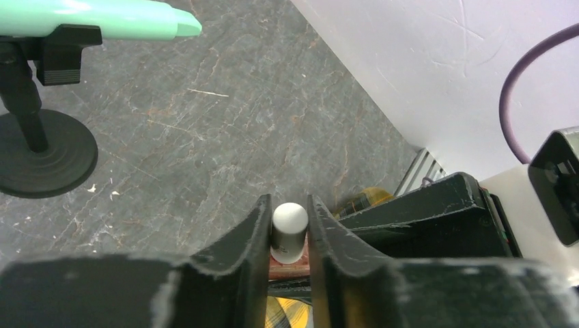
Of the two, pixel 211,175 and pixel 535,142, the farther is pixel 535,142.
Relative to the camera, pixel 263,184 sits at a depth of 0.489 m.
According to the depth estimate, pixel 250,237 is 0.092 m from the camera.
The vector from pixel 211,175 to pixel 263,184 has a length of 0.087 m.
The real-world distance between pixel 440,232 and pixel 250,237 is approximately 0.121 m.
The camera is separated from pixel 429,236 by 0.169 m.
